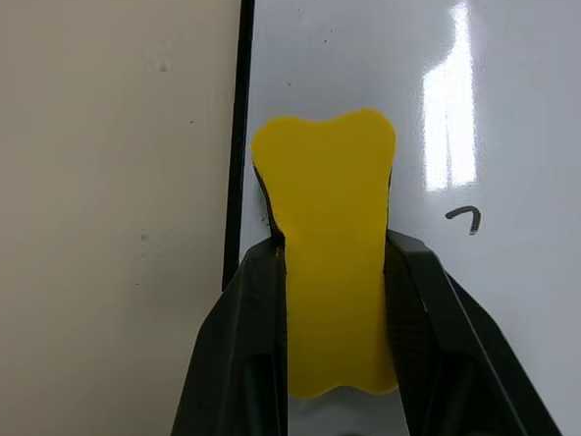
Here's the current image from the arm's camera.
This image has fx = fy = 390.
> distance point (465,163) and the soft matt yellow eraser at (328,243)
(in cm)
5.3
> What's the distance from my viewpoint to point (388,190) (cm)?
9.1
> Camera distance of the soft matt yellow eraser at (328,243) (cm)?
8.7
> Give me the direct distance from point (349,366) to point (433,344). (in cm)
2.9
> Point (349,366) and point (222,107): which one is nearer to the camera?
point (349,366)
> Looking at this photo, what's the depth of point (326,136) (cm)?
9.2
